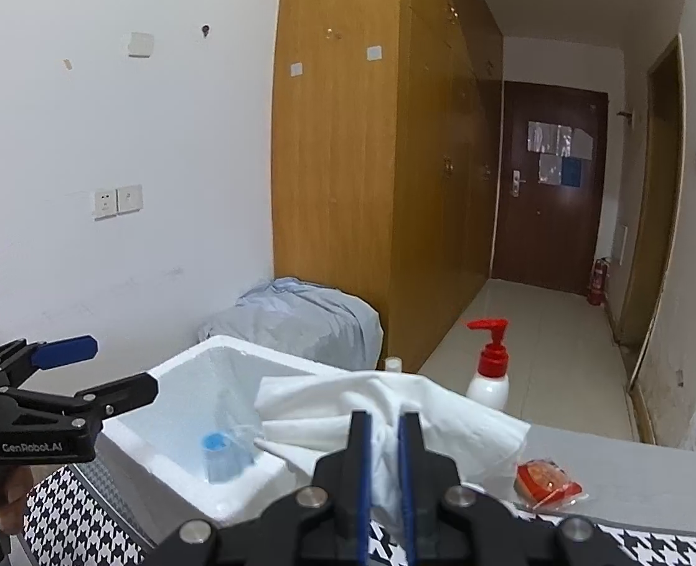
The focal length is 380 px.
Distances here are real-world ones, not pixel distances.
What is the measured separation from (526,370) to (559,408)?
1.297 ft

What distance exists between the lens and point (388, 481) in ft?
0.353

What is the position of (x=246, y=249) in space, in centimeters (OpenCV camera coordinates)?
(-43.4, -14.9, 160.0)

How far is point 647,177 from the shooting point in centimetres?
189.7

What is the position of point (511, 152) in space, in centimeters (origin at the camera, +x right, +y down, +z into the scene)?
(154.1, -130.0, 331.3)

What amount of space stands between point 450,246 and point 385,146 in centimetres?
101.5

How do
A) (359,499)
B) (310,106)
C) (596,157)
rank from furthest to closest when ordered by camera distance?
1. (596,157)
2. (310,106)
3. (359,499)

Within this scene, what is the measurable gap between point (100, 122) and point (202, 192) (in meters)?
0.498

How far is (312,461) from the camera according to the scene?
12.4 centimetres

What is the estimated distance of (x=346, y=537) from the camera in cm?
6.6

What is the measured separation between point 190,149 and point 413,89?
88.2 centimetres

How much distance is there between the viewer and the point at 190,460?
0.333 metres

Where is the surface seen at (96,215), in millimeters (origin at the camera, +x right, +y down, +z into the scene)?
(-773, -227, 978)

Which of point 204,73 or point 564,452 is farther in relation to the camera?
point 204,73

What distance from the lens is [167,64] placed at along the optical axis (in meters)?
1.061

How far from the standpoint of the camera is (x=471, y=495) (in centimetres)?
7.3

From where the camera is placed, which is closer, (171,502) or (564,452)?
(171,502)

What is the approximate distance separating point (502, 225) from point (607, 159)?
4.217 ft

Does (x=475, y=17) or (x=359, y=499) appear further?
(x=475, y=17)

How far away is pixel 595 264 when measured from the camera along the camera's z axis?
3.048 m

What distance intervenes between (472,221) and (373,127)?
5.189ft

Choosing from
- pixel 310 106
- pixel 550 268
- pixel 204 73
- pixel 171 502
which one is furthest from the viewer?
pixel 550 268

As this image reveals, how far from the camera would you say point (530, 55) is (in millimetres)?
2944
